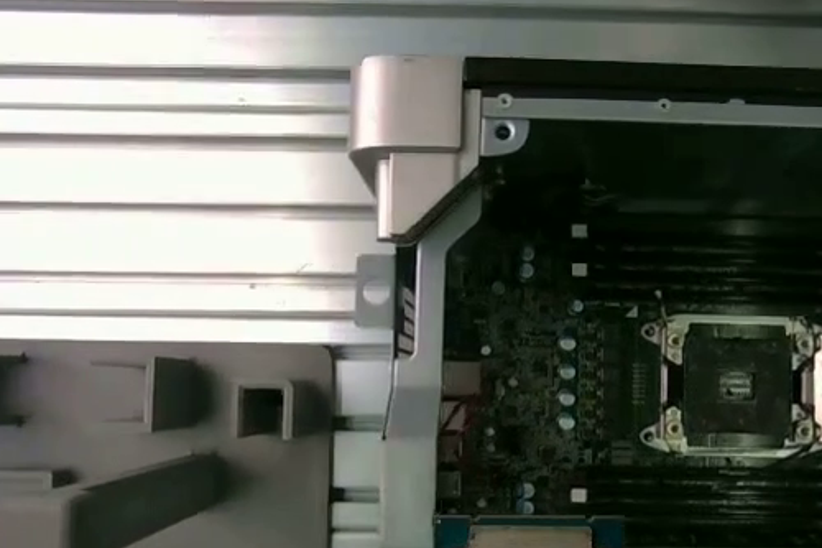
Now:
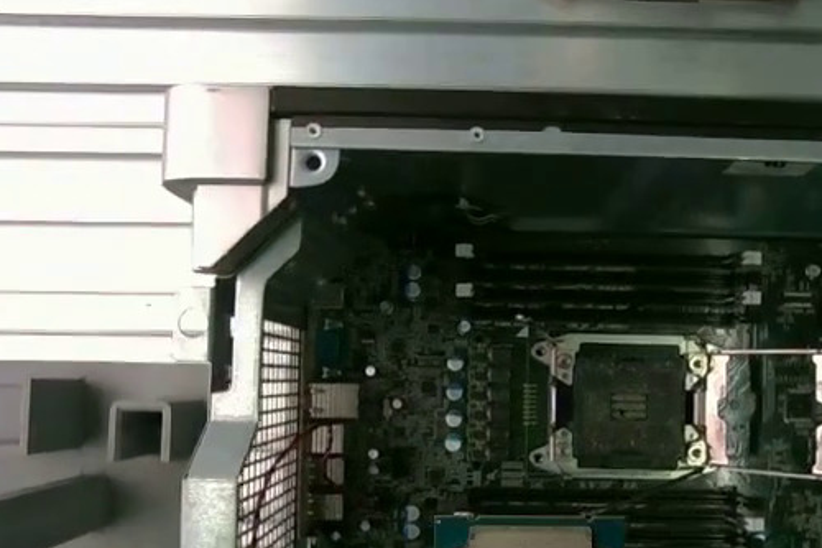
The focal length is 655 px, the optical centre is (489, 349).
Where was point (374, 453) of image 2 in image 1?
[490, 431]
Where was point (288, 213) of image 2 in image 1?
[470, 182]
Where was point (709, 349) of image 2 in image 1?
[816, 329]
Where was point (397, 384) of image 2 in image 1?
[509, 363]
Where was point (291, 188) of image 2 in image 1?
[482, 157]
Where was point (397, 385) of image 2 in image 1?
[509, 365]
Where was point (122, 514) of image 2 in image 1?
[232, 493]
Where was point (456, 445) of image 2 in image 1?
[570, 423]
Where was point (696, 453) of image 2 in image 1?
[804, 431]
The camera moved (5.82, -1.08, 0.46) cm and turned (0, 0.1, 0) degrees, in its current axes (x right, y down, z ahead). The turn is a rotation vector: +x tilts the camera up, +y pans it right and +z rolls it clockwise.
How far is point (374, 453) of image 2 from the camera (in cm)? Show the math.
In image 1: (490, 431)
Lens distortion: small
With the camera's turn undone = (490, 431) rotated by (0, -0.1, 0) degrees = (489, 431)
Shift in x = 489 - 374 = 115 px
Pixels from centre = 489 - 489 = 0 px
Depth = (focal length · move right - pixels from centre · move ahead) / shift = (655 · 5.82 - 0 · 0.46) / 115 = (3812.1 - 0) / 115 = 3812.1 / 115 = 33.1 cm
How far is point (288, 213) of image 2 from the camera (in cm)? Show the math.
In image 1: (470, 182)
Lens distortion: small
With the camera's turn undone = (470, 182) rotated by (0, -0.1, 0) degrees = (469, 182)
Shift in x = 469 - 288 = 181 px
Pixels from centre = 469 - 489 = -20 px
Depth = (focal length · move right - pixels from centre · move ahead) / shift = (655 · 5.82 - (-20) · 0.46) / 181 = (3812.1 - (-9.2)) / 181 = 3821.3 / 181 = 21.1 cm
